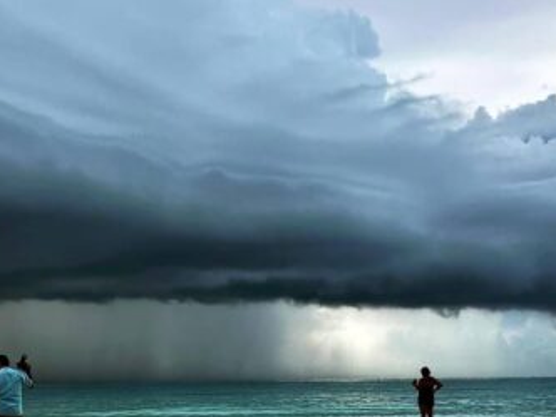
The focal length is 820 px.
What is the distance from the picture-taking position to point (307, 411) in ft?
260

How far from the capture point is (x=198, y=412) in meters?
78.8

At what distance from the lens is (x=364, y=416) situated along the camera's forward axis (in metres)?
64.7

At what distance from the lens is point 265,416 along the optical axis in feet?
226

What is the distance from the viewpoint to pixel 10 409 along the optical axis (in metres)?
15.4

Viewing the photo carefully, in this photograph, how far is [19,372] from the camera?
51.5ft

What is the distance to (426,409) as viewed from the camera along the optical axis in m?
31.1

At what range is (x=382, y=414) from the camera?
67.9 meters
